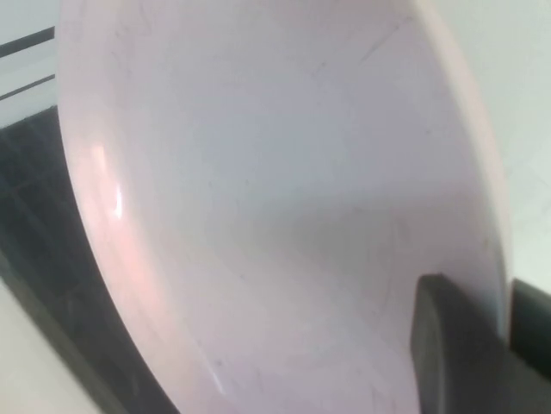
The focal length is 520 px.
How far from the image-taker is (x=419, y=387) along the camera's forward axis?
0.108 metres

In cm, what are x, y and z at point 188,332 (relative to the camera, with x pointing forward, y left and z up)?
(23.3, 3.6, -5.3)

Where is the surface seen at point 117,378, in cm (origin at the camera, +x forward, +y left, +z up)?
(45.5, 13.1, -14.4)

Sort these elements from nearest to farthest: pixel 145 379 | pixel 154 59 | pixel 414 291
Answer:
pixel 414 291, pixel 154 59, pixel 145 379

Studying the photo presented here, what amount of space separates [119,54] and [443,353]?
15.6 centimetres

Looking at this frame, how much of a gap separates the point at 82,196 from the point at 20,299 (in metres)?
0.289

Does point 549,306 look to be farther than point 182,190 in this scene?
No

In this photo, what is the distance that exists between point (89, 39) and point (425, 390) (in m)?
0.159

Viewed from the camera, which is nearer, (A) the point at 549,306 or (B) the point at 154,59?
(A) the point at 549,306

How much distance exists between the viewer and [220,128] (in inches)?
6.77

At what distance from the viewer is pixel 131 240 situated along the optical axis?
0.240 meters

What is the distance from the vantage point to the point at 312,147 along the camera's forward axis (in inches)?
5.63

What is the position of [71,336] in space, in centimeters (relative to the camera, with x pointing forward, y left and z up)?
(46.5, 17.4, -11.0)

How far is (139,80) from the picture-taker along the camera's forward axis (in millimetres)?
194

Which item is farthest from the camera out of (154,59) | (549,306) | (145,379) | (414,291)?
(145,379)

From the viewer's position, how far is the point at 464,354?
8.0 cm

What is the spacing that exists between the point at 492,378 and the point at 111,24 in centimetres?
16.1

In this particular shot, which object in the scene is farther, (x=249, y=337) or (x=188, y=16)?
(x=249, y=337)

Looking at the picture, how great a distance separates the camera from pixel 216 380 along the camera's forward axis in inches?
8.87

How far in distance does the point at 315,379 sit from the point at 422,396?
0.258 feet

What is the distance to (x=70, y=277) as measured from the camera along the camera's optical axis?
487 mm

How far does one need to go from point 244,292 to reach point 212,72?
8.3 cm

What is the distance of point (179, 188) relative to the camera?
20.7 cm
